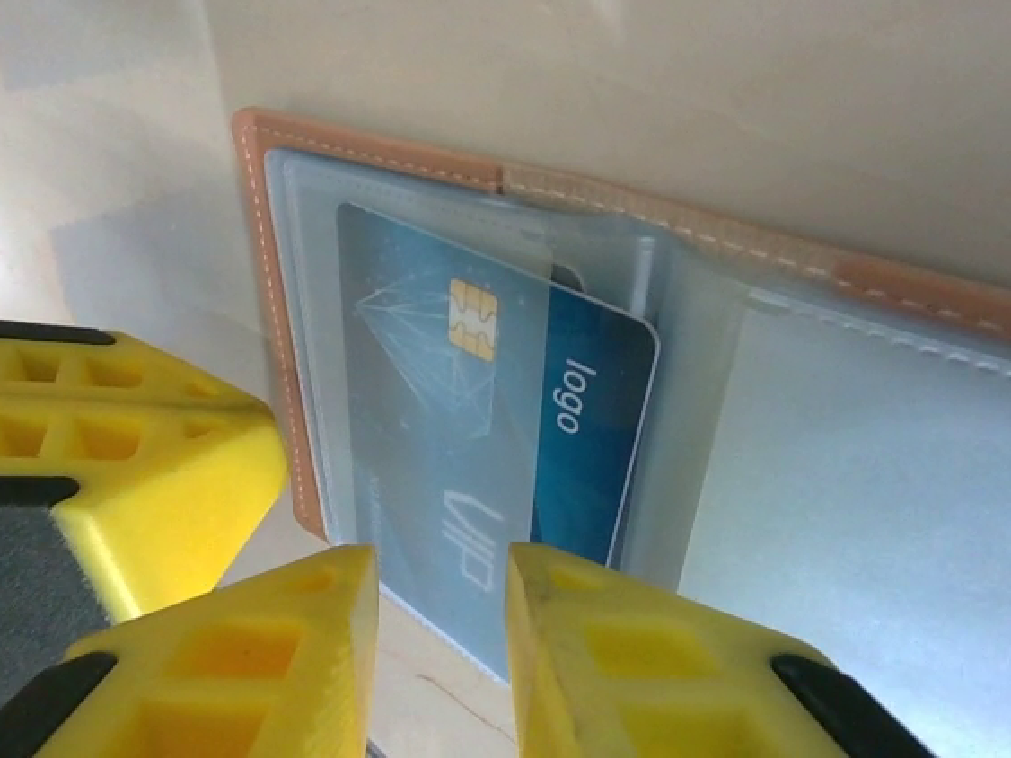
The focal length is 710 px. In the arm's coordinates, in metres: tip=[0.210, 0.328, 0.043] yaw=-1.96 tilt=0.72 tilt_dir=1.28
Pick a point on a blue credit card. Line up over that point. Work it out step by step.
Blue credit card: at (473, 417)
Spot straight below the gripper: (526, 503)
Gap right in the image: about -0.010 m
Gap up in the image: about 0.010 m
Image right, in the arm's axes = (cos(yaw), sin(yaw)) = (cos(-1.96), sin(-1.96)) = (-0.379, -0.925)
Image up, in the arm's axes = (-sin(yaw), cos(yaw)) = (0.925, -0.379)
Move = gap right * image right + gap up * image up = -0.010 * (-0.379, -0.925) + 0.010 * (0.925, -0.379) = (0.013, 0.005) m
Target = tip + move = (0.210, 0.328) + (0.013, 0.005) = (0.223, 0.333) m
Distance to move = sqrt(0.013^2 + 0.005^2) = 0.014 m
Lined up to begin with (within 0.02 m)? 0.014 < 0.02, so yes
